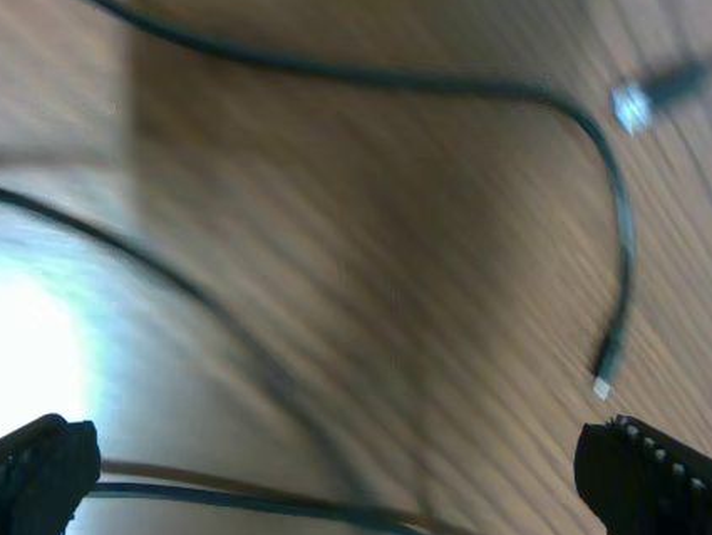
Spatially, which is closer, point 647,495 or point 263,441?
point 647,495

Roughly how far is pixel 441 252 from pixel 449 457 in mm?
89

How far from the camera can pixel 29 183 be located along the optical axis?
0.152 meters

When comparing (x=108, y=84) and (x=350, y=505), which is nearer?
(x=108, y=84)

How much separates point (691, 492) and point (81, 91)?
16.6cm

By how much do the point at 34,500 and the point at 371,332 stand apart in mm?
133

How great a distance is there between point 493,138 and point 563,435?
0.460ft

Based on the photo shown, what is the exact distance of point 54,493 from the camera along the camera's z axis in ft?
0.291

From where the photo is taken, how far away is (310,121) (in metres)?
0.176

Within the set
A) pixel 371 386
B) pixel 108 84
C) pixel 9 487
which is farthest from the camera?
pixel 371 386

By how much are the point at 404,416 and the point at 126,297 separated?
0.114 metres

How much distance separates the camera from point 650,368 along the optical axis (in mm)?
259

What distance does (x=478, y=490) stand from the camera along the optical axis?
0.241 meters

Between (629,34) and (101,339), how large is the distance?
0.220 metres

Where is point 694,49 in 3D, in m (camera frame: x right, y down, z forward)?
(0.137, -0.089, 0.221)

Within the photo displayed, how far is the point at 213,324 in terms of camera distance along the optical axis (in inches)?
7.15

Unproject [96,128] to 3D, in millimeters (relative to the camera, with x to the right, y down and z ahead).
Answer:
(-76, -41, 155)

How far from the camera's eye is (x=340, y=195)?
0.186 m

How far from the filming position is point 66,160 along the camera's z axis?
0.154 m

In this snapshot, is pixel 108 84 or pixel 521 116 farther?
pixel 521 116

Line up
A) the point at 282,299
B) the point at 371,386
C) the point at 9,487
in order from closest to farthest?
the point at 9,487 → the point at 282,299 → the point at 371,386

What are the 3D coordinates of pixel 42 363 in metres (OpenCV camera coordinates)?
(-0.097, 0.030, 0.166)

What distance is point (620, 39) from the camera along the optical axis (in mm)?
208
